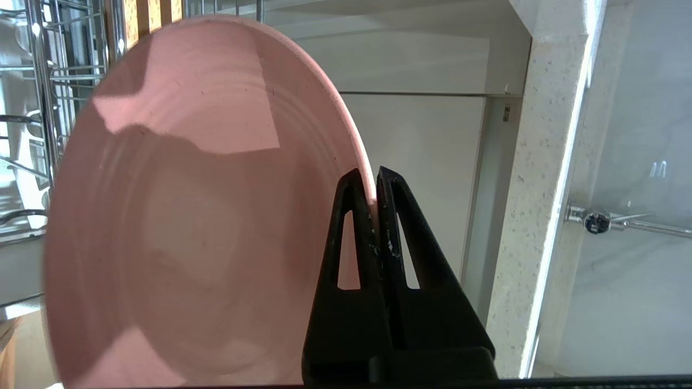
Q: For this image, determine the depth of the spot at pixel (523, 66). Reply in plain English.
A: The camera is separated from the spot at pixel (523, 66) by 0.310 meters.
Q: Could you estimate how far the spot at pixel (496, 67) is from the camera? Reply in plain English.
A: Looking through the camera, the spot at pixel (496, 67) is about 0.326 meters away.
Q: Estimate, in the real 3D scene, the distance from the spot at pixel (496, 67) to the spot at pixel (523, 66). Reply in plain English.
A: The Euclidean distance from the spot at pixel (496, 67) to the spot at pixel (523, 66) measures 0.024 meters.
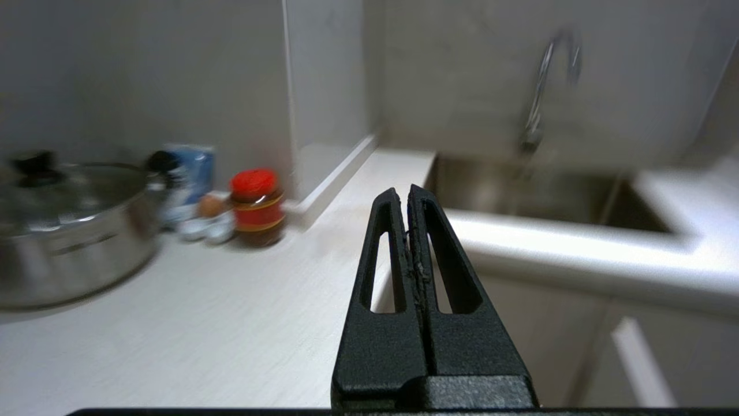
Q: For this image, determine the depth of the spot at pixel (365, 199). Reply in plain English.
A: The camera is separated from the spot at pixel (365, 199) by 0.702 meters.
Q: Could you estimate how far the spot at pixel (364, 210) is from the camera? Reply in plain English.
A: Looking through the camera, the spot at pixel (364, 210) is about 0.673 meters away.
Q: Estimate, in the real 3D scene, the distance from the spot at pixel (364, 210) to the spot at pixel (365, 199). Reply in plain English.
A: The Euclidean distance from the spot at pixel (364, 210) to the spot at pixel (365, 199) measures 0.035 meters.
